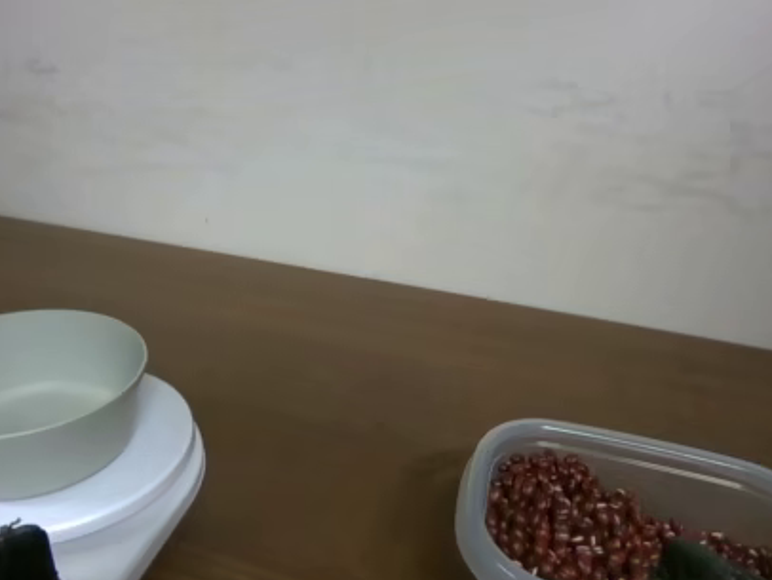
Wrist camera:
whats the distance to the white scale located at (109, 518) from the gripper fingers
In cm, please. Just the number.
23.2
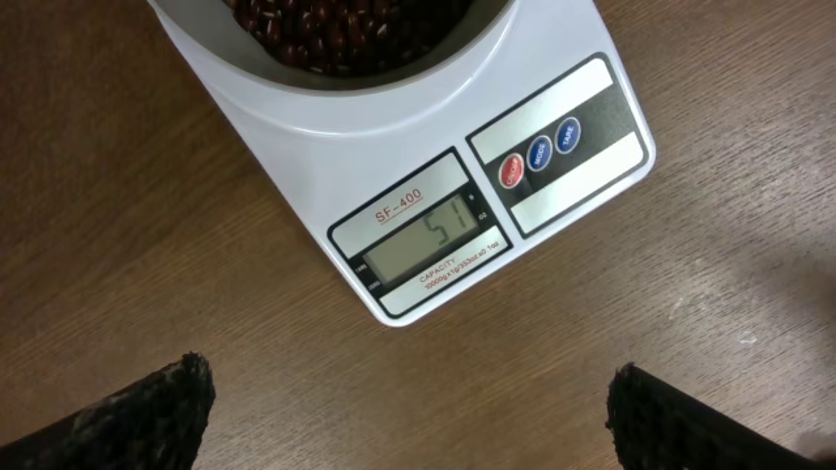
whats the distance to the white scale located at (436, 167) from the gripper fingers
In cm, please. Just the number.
11.1
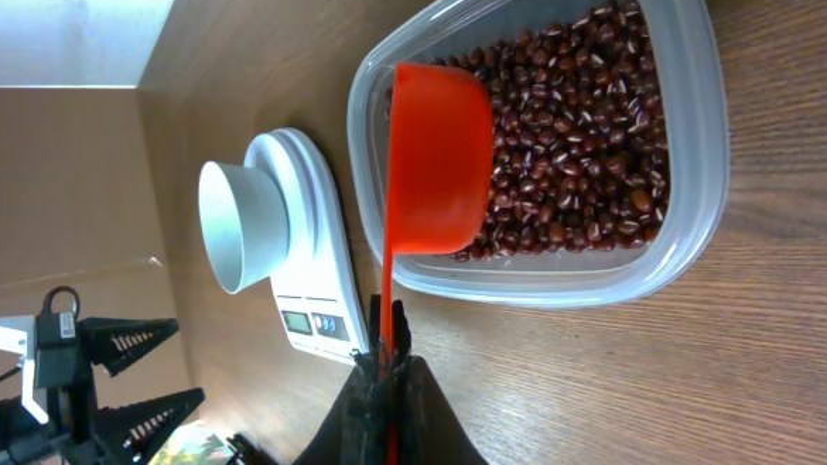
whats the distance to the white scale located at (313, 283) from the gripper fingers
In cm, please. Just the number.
33.7
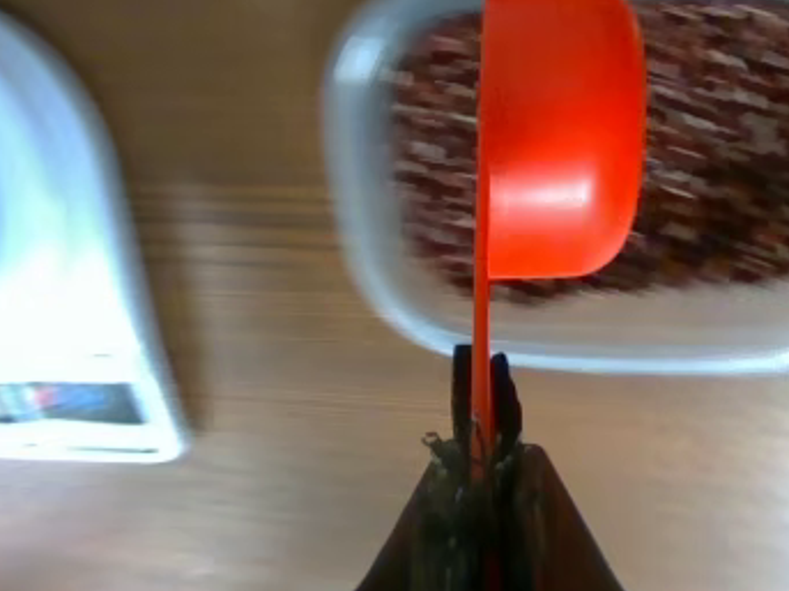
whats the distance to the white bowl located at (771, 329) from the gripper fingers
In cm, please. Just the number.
14.3
